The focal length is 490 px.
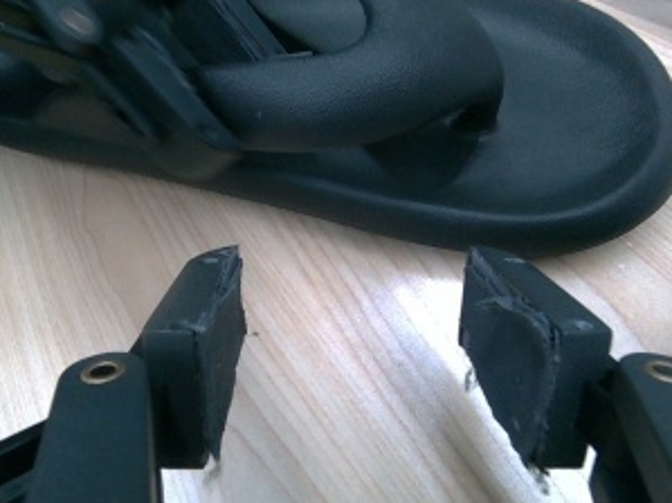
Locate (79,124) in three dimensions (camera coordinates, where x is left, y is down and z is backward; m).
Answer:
(0.100, -0.049, -0.185)

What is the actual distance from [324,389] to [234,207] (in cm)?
7.7

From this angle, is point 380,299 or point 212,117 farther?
point 380,299

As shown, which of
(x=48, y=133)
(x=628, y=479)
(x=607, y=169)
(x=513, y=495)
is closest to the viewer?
(x=628, y=479)

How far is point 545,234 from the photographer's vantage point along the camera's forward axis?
0.14m

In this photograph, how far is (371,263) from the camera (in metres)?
0.16

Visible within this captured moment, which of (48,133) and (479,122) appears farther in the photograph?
(48,133)

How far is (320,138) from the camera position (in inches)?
5.24

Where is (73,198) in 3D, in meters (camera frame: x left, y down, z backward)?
(0.111, -0.022, -0.201)

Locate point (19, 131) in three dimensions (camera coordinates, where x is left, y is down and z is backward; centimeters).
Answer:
(13.1, -5.0, -19.6)

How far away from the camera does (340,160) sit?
161 millimetres

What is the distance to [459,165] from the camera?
0.15 meters

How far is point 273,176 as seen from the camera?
0.16 meters

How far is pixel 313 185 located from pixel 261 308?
0.144ft

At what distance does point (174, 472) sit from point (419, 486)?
0.07 m

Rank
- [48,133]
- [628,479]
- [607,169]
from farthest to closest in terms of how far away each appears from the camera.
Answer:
1. [48,133]
2. [607,169]
3. [628,479]

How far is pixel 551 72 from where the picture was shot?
0.17m

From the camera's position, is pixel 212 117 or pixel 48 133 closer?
pixel 212 117

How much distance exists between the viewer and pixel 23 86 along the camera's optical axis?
19.6cm

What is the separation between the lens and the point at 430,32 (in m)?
0.13

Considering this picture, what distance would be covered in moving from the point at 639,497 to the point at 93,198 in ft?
0.66

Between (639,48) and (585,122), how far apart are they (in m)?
0.03
